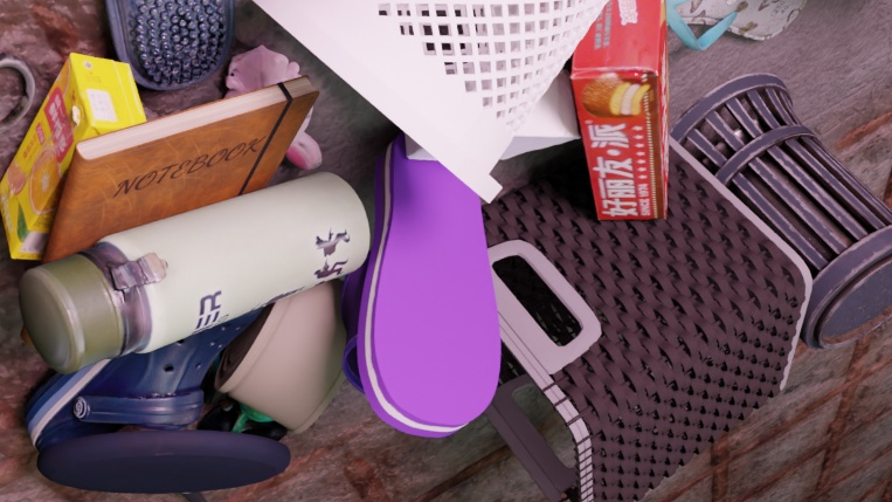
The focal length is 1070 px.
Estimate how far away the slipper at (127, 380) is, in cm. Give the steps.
Opposite edges: (30, 395), (249, 324)
True size parallel to the image plane: about 17.6 cm
Apparent size = sqrt((249 - 30)^2 + (395 - 324)^2) = 230 px
Depth = focal length * true size / apparent size = 1070 * 17.6 / 230 = 81.9 cm
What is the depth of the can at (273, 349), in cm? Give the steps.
Opposite edges: (297, 292), (297, 433)
True size parallel to the image plane: about 11.2 cm
Apparent size = 433 - 292 = 141 px
Depth = focal length * true size / apparent size = 1070 * 11.2 / 141 = 85.0 cm
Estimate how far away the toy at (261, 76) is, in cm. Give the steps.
Opposite edges: (230, 62), (322, 159)
True size parallel to the image plane: about 9.3 cm
Apparent size = sqrt((322 - 230)^2 + (159 - 62)^2) = 134 px
Depth = focal length * true size / apparent size = 1070 * 9.3 / 134 = 74.3 cm
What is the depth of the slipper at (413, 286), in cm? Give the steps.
Opposite edges: (405, 136), (405, 434)
True size parallel to the image plane: about 22.1 cm
Apparent size = 434 - 136 = 298 px
Depth = focal length * true size / apparent size = 1070 * 22.1 / 298 = 79.4 cm
